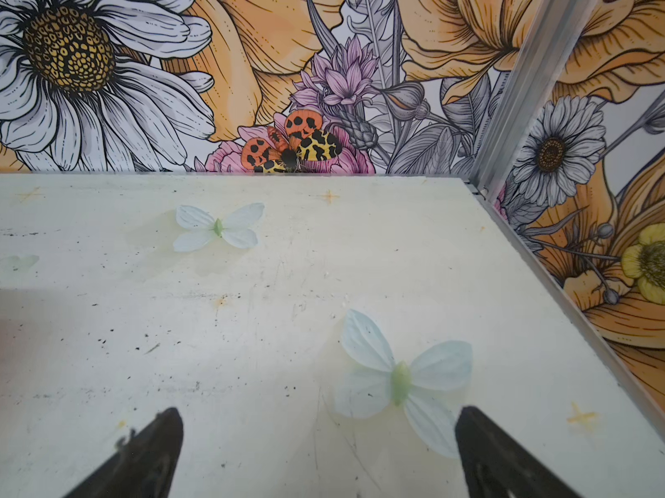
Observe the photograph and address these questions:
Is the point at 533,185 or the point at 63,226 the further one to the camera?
the point at 533,185

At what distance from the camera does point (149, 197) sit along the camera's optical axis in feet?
1.17

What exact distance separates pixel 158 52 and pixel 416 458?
46.7 cm

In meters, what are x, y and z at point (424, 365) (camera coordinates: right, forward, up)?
(0.070, 0.216, -0.084)

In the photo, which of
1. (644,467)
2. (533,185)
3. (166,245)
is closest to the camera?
(644,467)

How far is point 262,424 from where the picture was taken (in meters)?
0.18

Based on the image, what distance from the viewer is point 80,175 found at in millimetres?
383

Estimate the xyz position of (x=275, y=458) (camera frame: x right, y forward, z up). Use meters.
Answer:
(-0.035, 0.165, -0.118)

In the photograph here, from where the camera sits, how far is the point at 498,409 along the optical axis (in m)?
0.20

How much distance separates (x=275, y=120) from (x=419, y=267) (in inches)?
10.86

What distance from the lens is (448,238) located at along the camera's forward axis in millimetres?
331

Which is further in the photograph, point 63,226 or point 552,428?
point 63,226

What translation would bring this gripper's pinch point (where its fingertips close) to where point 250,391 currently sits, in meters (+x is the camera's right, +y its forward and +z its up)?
(-0.055, 0.097, -0.040)

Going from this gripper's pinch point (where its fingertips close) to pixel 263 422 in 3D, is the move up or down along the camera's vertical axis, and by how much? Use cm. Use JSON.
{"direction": "down", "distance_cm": 5.3}

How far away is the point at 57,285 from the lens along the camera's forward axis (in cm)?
24.6

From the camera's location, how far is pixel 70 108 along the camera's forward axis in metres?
0.37

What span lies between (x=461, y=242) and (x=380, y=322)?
5.98 inches

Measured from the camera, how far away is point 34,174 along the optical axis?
0.39 m

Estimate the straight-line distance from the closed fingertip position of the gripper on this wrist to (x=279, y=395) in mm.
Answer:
111

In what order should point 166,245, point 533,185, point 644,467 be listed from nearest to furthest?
point 644,467, point 166,245, point 533,185

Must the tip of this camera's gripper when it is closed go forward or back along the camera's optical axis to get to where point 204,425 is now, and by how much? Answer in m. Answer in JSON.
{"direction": "forward", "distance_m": 0.080}

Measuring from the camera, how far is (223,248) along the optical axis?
11.61 inches

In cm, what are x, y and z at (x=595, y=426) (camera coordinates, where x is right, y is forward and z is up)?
(18.1, 19.6, -11.4)

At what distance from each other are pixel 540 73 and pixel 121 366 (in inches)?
21.37

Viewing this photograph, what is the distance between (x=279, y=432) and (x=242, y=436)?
0.02 m

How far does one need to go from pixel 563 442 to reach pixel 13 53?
64.9 cm

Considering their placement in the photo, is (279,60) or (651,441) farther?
(279,60)
